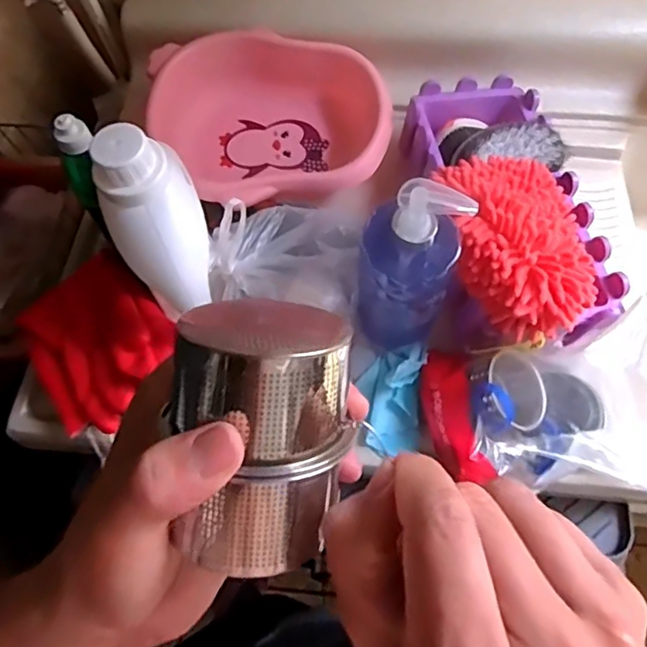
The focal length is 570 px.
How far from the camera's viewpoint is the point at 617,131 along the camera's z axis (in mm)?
744

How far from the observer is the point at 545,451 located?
553mm

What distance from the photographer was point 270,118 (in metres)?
0.760

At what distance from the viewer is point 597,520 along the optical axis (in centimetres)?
63.5

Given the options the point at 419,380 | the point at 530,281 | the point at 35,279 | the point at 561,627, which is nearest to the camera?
the point at 561,627

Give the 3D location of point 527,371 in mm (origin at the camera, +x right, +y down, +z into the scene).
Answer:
(213, 44, 607)

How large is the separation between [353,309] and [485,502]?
1.316 ft

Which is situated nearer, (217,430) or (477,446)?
(217,430)

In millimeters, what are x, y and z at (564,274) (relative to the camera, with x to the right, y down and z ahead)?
(217, -48, 509)

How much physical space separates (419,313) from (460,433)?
11.4cm

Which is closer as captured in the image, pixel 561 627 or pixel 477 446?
pixel 561 627

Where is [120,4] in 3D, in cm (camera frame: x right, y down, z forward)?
(-28.7, -45.2, 74.7)

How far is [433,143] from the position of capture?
63.2 centimetres

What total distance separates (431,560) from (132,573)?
0.105 m

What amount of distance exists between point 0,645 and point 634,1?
88.7 cm

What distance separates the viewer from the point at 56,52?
0.881m

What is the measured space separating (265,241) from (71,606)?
0.402 meters

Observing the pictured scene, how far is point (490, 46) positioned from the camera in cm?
74.9

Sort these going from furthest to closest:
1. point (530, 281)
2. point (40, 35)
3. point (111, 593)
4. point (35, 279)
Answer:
1. point (40, 35)
2. point (35, 279)
3. point (530, 281)
4. point (111, 593)

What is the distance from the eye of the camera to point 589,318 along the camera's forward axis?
0.562 meters

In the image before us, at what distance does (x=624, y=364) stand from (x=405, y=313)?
0.208 meters

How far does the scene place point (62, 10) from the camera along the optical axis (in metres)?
0.652

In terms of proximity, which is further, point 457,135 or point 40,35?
point 40,35
